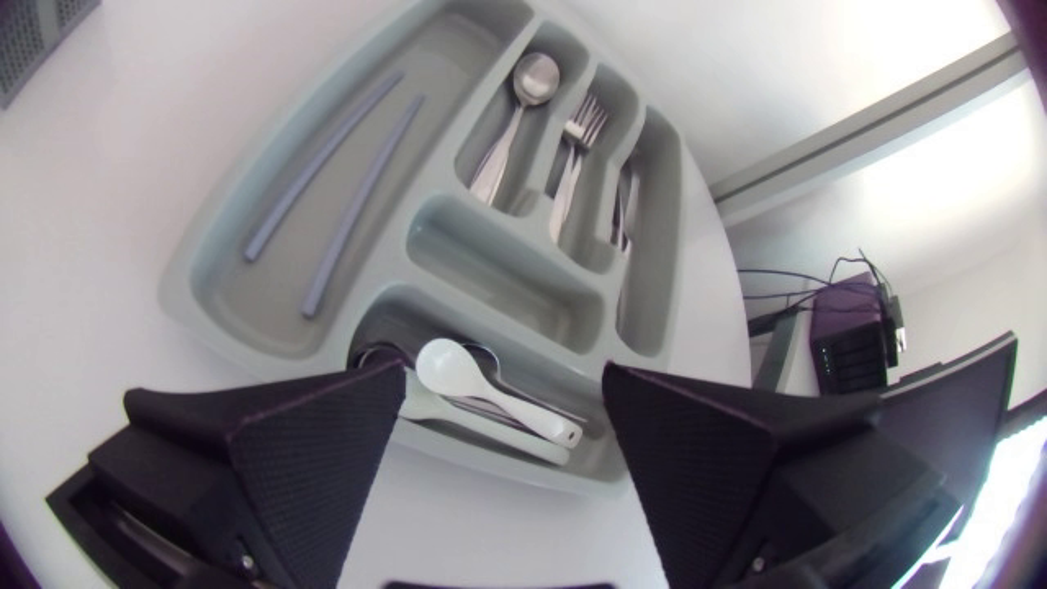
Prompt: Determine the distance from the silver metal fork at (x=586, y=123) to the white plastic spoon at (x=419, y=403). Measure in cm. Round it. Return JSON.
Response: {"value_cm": 29}

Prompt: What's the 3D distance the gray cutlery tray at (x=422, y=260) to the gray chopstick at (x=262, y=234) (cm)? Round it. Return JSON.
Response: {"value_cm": 9}

